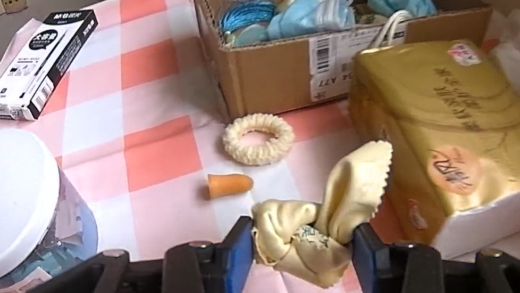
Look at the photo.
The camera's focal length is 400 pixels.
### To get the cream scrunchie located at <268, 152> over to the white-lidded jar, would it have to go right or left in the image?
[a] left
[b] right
a

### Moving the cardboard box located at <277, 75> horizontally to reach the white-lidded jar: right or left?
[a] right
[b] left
b

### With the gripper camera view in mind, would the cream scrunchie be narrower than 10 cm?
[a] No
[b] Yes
b

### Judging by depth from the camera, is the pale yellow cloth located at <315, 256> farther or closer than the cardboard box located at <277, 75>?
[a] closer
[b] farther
a

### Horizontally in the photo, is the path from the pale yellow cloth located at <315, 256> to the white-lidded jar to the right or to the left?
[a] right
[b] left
b

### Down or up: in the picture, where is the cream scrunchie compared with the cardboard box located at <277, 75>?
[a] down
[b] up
a

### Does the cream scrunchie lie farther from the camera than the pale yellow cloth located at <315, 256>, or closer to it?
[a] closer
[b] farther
b

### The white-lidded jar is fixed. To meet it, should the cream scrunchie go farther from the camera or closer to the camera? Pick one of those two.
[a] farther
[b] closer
b

